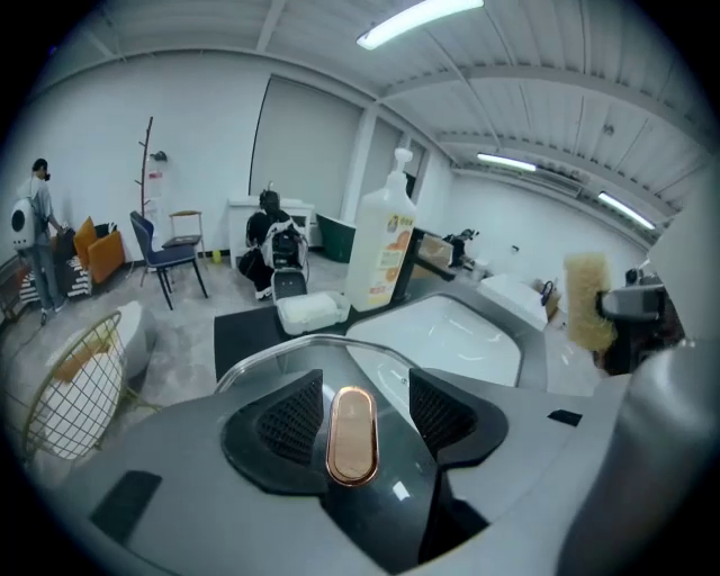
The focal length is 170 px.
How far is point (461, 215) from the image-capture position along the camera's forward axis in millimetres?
4256

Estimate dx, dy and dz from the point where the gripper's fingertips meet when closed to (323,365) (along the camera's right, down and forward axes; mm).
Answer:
(-68, 59, 116)

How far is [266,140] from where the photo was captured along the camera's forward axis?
1715 mm

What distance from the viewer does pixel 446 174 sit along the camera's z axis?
3910 mm

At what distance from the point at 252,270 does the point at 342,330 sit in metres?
1.393

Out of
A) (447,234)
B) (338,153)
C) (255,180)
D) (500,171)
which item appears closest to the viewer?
(255,180)

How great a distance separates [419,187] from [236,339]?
4.467 meters

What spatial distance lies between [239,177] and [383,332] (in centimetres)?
267.5

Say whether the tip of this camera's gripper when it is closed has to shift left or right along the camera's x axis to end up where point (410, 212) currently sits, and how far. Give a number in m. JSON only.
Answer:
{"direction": "right", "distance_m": 0.071}

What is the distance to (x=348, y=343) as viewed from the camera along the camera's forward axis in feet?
0.894

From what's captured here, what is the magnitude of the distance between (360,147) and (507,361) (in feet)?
11.014

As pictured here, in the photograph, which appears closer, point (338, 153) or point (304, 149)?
point (304, 149)

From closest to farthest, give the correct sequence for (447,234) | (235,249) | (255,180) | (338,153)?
(235,249)
(255,180)
(338,153)
(447,234)

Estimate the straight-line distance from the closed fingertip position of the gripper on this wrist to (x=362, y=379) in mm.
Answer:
135

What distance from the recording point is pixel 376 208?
0.268 m

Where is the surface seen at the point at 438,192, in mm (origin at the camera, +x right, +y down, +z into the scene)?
(1942, -2509, 4056)

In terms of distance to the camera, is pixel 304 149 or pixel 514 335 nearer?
pixel 514 335

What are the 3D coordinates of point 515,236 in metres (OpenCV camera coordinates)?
(3.683, -1.215, 3.312)

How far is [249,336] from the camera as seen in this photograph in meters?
0.231

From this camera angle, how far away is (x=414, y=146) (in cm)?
309.6

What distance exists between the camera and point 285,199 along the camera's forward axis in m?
2.152

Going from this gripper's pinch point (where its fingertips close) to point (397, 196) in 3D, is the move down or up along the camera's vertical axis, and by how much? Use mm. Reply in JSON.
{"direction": "up", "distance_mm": 207}

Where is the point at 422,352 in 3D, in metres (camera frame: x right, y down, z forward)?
(0.107, 0.126, 0.302)

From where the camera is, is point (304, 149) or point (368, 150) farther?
point (368, 150)

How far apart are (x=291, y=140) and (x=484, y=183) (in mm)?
4610

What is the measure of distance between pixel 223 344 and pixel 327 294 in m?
0.203

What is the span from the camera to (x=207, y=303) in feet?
3.994
